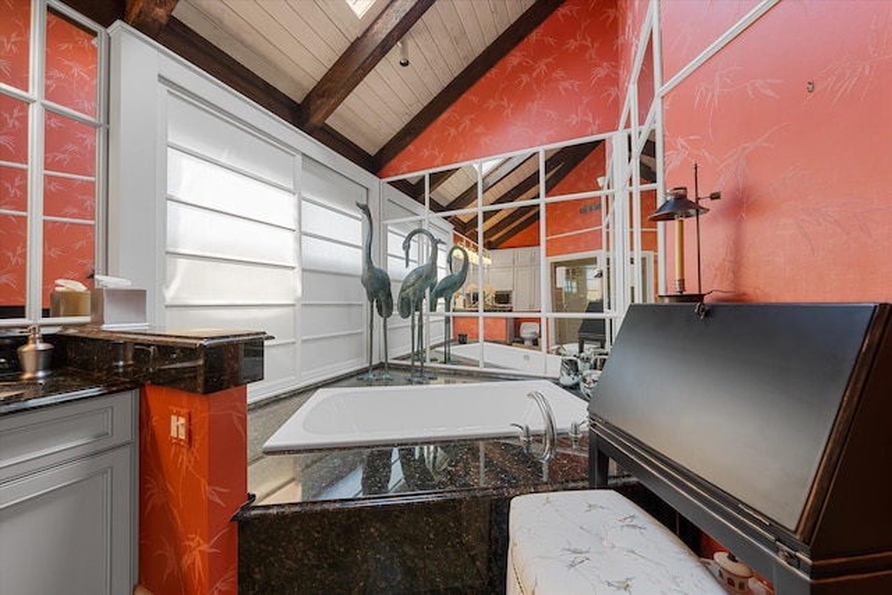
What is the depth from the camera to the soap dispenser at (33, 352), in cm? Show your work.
Edge pixels: (38, 325), (30, 380)
Actual size across the line of sight ~ 19.8 cm
Apparent size = sqrt((38 - 30)**2 + (380 - 325)**2) = 56 px
Focal length ~ 340 px
Depth = focal length * actual size / apparent size = 340 * 19.8 / 56 = 120.2 cm
